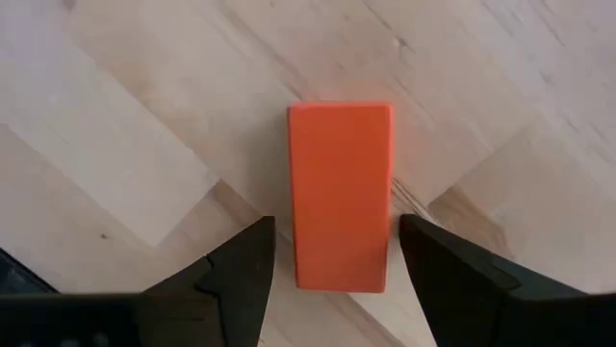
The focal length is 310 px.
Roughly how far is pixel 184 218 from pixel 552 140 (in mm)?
111

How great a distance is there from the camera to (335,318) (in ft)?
0.355

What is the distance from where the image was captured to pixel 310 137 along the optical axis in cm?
7.8

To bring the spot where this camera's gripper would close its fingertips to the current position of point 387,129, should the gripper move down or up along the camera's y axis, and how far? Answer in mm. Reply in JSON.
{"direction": "up", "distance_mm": 29}

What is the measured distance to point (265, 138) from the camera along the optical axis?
3.54 inches

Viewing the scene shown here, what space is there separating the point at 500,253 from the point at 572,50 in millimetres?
59

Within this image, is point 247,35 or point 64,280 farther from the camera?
point 64,280

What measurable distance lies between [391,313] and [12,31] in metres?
0.141

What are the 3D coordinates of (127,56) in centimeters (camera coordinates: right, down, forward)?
(-5.1, -3.2, 8.5)

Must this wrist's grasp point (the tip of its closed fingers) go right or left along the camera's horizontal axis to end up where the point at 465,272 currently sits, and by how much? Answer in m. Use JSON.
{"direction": "right", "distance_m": 0.024}

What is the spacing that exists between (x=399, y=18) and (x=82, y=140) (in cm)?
9.7

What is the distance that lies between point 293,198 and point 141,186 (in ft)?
0.167

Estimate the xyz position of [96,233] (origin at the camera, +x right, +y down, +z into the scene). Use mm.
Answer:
(-73, 20, 104)

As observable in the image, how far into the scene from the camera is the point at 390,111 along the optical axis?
0.075 metres

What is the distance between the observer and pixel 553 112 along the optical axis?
82 millimetres

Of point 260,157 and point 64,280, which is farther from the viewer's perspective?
point 64,280

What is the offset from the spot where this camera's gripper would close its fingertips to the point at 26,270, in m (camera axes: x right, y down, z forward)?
(-0.114, 0.016, 0.002)

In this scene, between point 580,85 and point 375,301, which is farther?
point 375,301

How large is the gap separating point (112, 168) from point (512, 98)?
117 mm

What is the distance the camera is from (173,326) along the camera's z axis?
1.67 inches

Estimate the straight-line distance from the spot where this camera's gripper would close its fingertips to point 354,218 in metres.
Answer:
0.027

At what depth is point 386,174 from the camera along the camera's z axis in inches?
3.11

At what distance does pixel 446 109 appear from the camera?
0.084m

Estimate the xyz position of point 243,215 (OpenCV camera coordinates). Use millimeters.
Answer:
(-22, 13, 98)

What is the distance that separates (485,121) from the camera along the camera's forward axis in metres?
0.084
